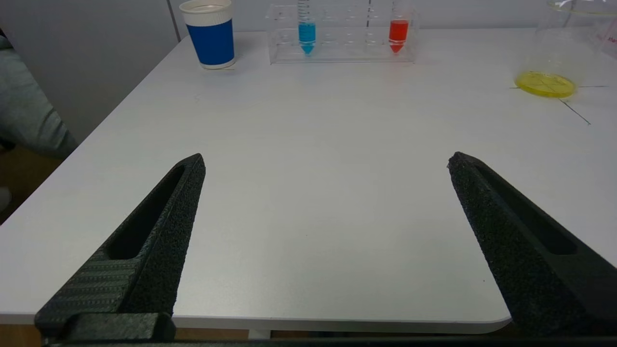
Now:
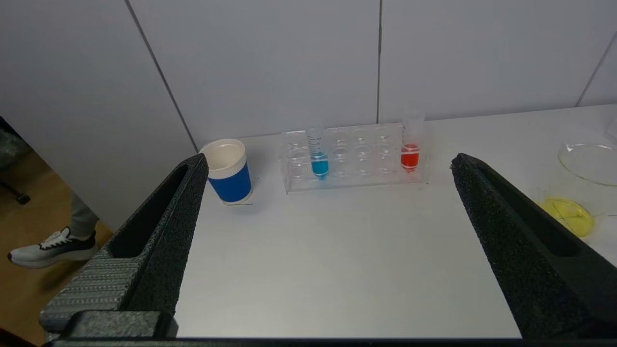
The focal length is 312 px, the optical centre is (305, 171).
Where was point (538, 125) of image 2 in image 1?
[528, 37]
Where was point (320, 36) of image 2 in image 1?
out of view
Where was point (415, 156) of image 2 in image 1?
[404, 28]
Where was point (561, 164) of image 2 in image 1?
[554, 14]
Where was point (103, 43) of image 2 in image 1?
out of view
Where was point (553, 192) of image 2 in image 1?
[542, 56]
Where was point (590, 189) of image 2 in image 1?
[579, 40]
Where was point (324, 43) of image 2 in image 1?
out of view
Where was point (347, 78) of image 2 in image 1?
out of view
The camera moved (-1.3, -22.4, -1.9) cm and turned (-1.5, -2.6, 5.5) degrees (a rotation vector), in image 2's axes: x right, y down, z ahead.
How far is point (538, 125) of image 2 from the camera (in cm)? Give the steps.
Match in image 1: (528, 37)
Lens distortion: small
Corrected for the turn = (528, 37) rotated by (1.5, 2.6, -5.5) degrees = (538, 0)
Parallax in y = 0 - 125 = -125 px
Pixels from centre = 0 - 171 = -171 px
Depth = (focal length · move down - pixels from centre · move ahead) / parallax = (312 · (-22.4) - (-171) · (-1.9)) / (-125) = (-6988.8 - 324.9) / (-125) = -7313.7 / (-125) = 58.5 cm
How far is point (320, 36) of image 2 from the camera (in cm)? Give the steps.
Match in image 1: out of view, so can't triangulate
Depth by eye ≈ 53.3 cm
